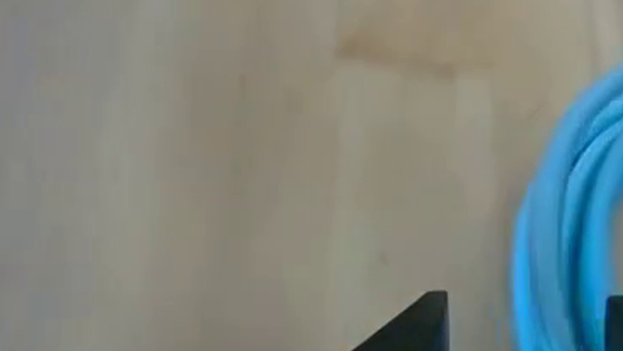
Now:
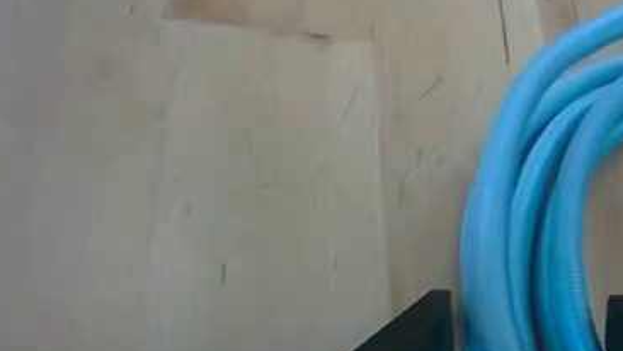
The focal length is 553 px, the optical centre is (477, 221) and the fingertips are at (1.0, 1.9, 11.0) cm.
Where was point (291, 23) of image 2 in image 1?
[426, 58]
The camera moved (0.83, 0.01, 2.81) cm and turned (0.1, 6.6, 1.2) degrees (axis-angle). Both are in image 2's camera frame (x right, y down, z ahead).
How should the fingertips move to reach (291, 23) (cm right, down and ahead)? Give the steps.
In image 1: (426, 58)
Lens distortion: small
Corrected for the turn = (426, 58) rotated by (-0.1, -6.6, -1.2) degrees = (357, 58)
Disparity in x = 357 - 291 = 66 px
Pixels from centre = 357 - 477 = -120 px
Depth = (focal length * move right - pixels from centre * move ahead) / disparity = (553 * 0.83 - (-120) * 2.81) / 66 = (458.99 - (-337.2)) / 66 = 796.19 / 66 = 12.1 cm
Right of the camera = (x - centre x) * depth / focal length = (291 - 477) * 12.1 / 553 = -4.1 cm
Down from the camera = (y - centre y) * depth / focal length = (23 - 221) * 12.1 / 553 = -4.3 cm
Offset = (right, down, depth) - fingertips = (-4.1, -4.3, 12.1) - (1.0, 1.9, 11.0) = (-5.1, -6.2, 1.1) cm
Between the fingers? no
